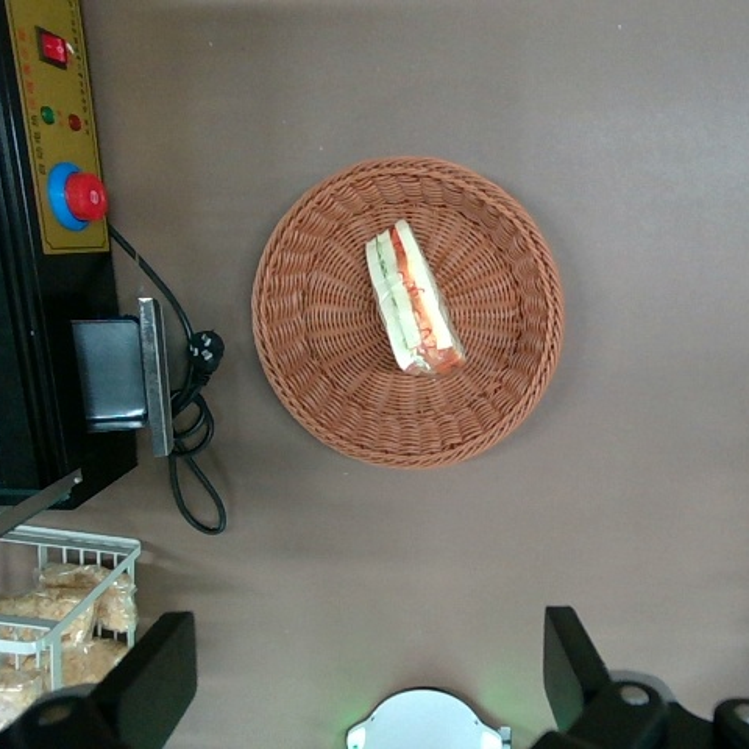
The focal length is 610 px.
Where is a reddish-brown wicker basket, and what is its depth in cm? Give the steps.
Location: (333, 373)
Opposite edges: (253, 312), (562, 312)
Apparent size = 562 - 253 = 309 px
True size ≈ 29.1 cm
Depth = focal length · true size / apparent size = 610 · 29.1 / 309 = 57.4 cm
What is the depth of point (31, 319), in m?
0.502
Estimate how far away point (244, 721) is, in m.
0.729
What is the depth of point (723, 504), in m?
0.655
